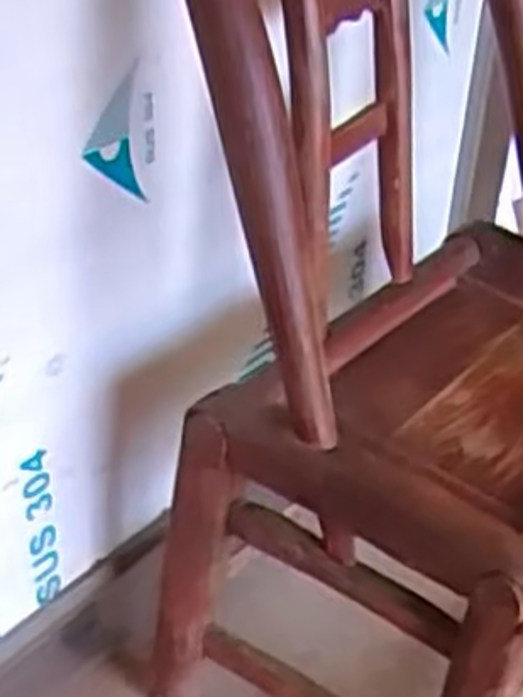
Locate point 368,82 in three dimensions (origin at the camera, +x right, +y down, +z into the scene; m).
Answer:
(0.075, -0.184, 0.791)

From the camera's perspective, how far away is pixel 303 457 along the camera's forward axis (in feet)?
2.194

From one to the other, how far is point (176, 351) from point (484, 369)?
0.224 metres

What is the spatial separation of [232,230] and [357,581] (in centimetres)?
27.7

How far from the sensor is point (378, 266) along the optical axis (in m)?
1.017

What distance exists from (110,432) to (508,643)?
12.80 inches

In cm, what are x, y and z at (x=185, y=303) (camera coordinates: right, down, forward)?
(-5.4, -3.1, 81.0)

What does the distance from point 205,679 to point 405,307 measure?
33.4cm

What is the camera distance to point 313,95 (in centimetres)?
70.8

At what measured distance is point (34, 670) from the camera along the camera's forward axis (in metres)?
0.803

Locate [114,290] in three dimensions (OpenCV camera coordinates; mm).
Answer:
(-97, -37, 746)

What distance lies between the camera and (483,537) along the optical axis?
626mm

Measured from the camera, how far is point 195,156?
765mm

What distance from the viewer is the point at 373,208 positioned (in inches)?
38.02

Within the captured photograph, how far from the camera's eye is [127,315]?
2.518 ft

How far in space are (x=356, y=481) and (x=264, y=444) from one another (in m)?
0.061

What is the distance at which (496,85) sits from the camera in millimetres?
1129

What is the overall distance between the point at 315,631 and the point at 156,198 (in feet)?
1.350
